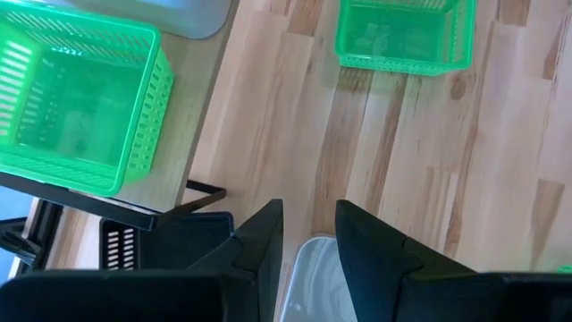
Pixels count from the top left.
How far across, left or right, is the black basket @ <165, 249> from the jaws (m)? 0.17 meters to the left
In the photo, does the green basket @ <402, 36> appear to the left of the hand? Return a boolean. False
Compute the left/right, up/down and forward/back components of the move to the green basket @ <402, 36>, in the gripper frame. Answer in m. 0.14 meters to the right, then 0.08 meters up, then 0.32 meters forward
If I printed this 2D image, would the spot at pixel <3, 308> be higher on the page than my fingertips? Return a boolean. False
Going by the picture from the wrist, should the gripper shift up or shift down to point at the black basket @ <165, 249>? Down
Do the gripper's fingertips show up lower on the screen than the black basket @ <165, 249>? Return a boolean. False
